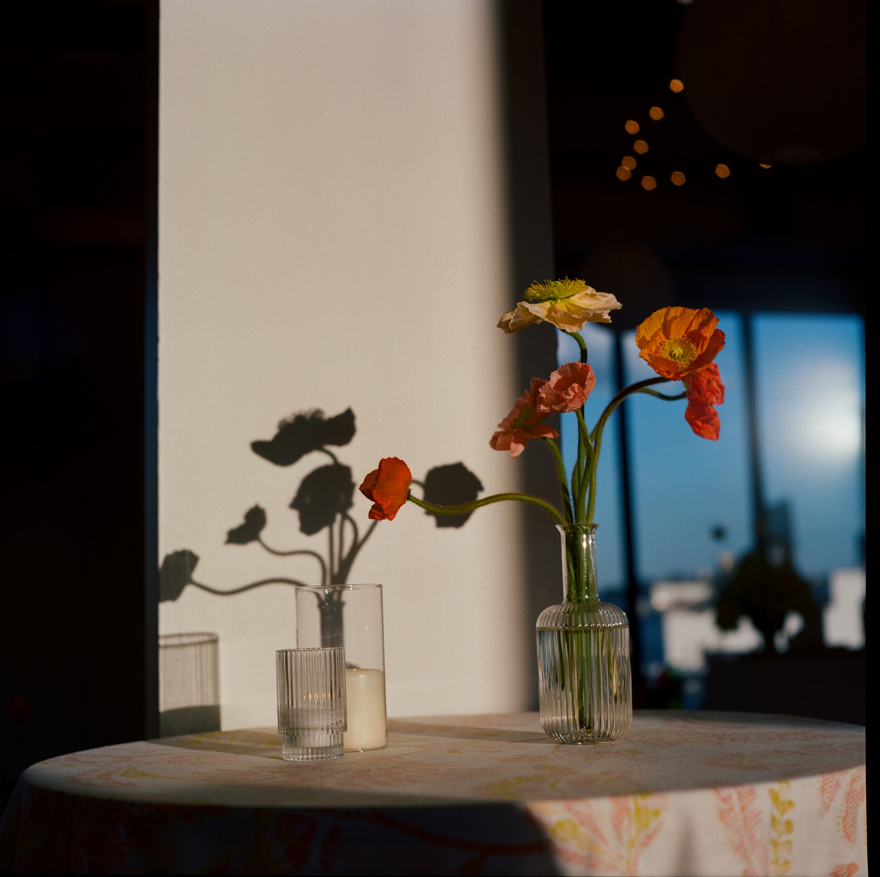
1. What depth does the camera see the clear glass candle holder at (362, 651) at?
Around 1214mm.
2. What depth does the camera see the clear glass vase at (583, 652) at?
Around 1155mm.
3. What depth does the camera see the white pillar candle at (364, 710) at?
Around 1176mm.
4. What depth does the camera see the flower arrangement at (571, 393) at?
Around 1171mm.
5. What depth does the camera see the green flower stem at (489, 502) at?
Around 1201mm.
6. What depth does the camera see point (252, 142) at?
Around 1514mm.
